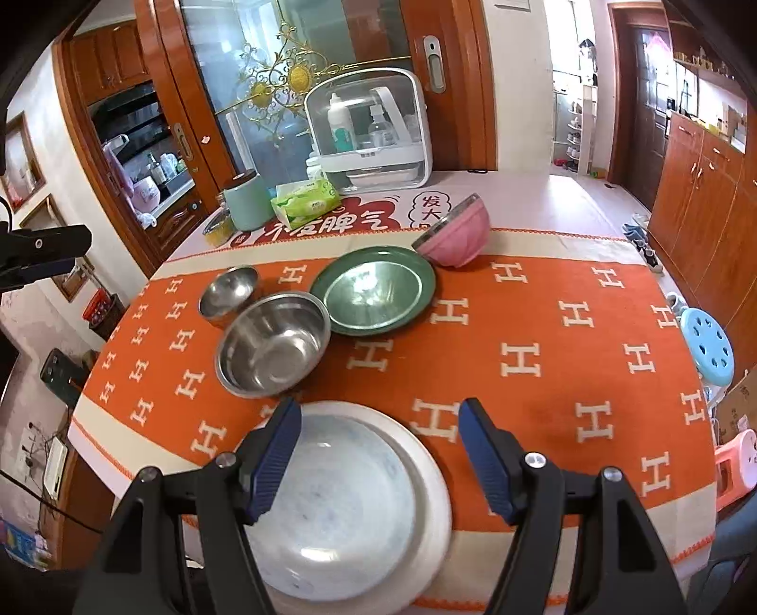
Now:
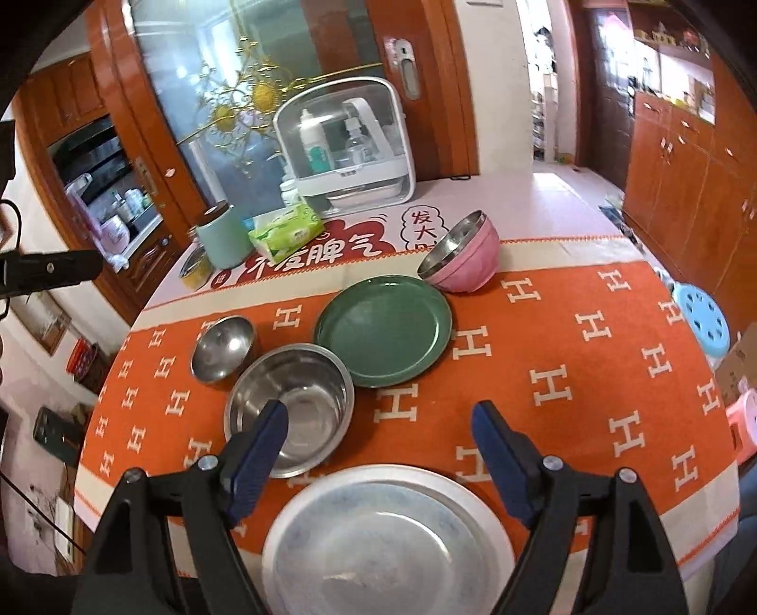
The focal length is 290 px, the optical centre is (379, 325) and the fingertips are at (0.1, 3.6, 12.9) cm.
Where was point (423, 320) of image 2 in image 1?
[407, 285]
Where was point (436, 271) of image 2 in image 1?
[424, 241]
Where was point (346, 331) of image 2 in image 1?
[338, 288]
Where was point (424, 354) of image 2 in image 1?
[402, 313]
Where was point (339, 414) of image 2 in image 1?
[313, 353]
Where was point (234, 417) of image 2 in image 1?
[226, 347]
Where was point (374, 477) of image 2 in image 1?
[338, 412]
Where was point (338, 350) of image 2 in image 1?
[327, 302]
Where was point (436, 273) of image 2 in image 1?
[424, 244]
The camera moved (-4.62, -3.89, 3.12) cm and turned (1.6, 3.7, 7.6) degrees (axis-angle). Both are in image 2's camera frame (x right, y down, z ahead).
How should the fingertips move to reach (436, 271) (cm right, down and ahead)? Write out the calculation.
Match in image 1: (424, 241)
Lens distortion: small
Without the rotation = (424, 241) rotated by (-1.6, -3.7, -7.6) degrees = (394, 246)
Parallax in x = 394 - 436 = -42 px
Pixels from centre = 394 - 379 = 15 px
Depth = (focal length · move right - pixels from centre · move ahead) / parallax = (290 · (-4.62) - 15 · 3.12) / (-42) = (-1339.8 - 46.8) / (-42) = -1386.6 / (-42) = 33.0 cm
Right of the camera ≈ 6.6 cm
Down from the camera ≈ -6.4 cm
Offset = (right, down, depth) - fingertips = (6.6, -6.4, 33.0) - (0.1, 3.6, 12.9) = (6.5, -10.0, 20.1) cm
Between the fingers? no
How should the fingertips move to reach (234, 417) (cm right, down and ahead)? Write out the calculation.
Match in image 1: (226, 347)
Lens distortion: too large to triangulate
Estimated depth ≈ 28.6 cm
Right of the camera ≈ -16.4 cm
Down from the camera ≈ 10.3 cm
Offset = (right, down, depth) - fingertips = (-16.4, 10.3, 28.6) - (0.1, 3.6, 12.9) = (-16.5, 6.7, 15.7) cm
Between the fingers? no
